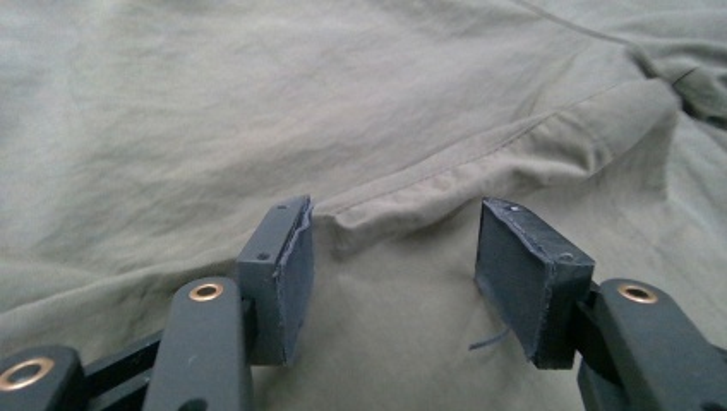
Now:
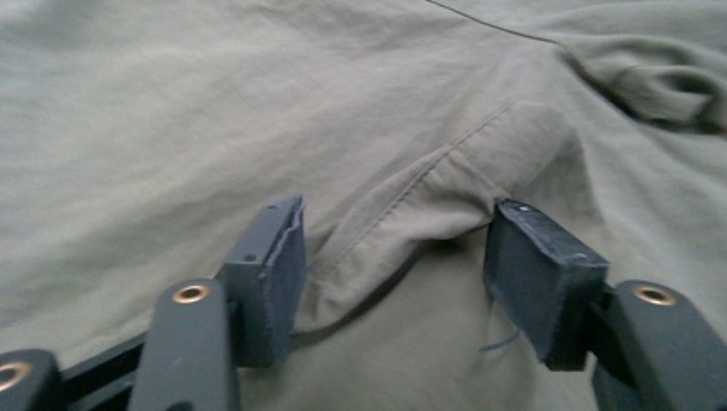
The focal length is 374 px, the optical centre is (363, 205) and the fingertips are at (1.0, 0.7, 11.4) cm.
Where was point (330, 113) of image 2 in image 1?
[424, 86]
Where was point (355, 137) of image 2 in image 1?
[445, 109]
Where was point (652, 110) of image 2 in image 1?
[712, 108]
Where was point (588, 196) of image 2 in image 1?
[663, 172]
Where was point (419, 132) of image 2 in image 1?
[498, 111]
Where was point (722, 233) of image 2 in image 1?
out of view
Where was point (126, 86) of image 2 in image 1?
[244, 49]
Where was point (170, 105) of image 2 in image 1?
[282, 68]
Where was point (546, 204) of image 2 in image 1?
[623, 177]
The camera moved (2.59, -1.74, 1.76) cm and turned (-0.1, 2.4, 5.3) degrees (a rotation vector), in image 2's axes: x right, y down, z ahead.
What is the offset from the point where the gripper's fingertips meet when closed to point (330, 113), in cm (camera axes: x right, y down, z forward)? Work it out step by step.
Match in image 1: (424, 86)
Lens distortion: small
Corrected for the turn = (424, 86) rotated by (0.1, -2.4, -5.3) degrees = (397, 82)
Shift in x = 397 - 330 = 67 px
Pixels from centre = 397 - 363 = 34 px
Depth = (focal length · move right - pixels from centre · move ahead) / shift = (374 · 2.59 - 34 · 1.76) / 67 = (968.66 - 59.84) / 67 = 908.82 / 67 = 13.6 cm
Right of the camera = (x - centre x) · depth / focal length = (330 - 363) · 13.6 / 374 = -1.2 cm
Down from the camera = (y - centre y) · depth / focal length = (113 - 205) · 13.6 / 374 = -3.3 cm
From the fingertips = (right, down, depth) - fingertips = (-1.2, -3.3, 13.6) - (1.0, 0.7, 11.4) = (-2.2, -4.0, 2.2) cm
Between the fingers? no
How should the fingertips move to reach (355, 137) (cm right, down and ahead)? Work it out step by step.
Match in image 1: (445, 109)
Lens distortion: small
Corrected for the turn = (445, 109) rotated by (0.1, -2.4, -5.3) degrees = (420, 103)
Shift in x = 420 - 355 = 65 px
Pixels from centre = 420 - 363 = 57 px
Depth = (focal length · move right - pixels from centre · move ahead) / shift = (374 · 2.59 - 57 · 1.76) / 65 = (968.66 - 100.32) / 65 = 868.34 / 65 = 13.4 cm
Right of the camera = (x - centre x) · depth / focal length = (355 - 363) · 13.4 / 374 = -0.3 cm
Down from the camera = (y - centre y) · depth / focal length = (137 - 205) · 13.4 / 374 = -2.4 cm
From the fingertips = (right, down, depth) - fingertips = (-0.3, -2.4, 13.4) - (1.0, 0.7, 11.4) = (-1.3, -3.1, 2.0) cm
Between the fingers? no
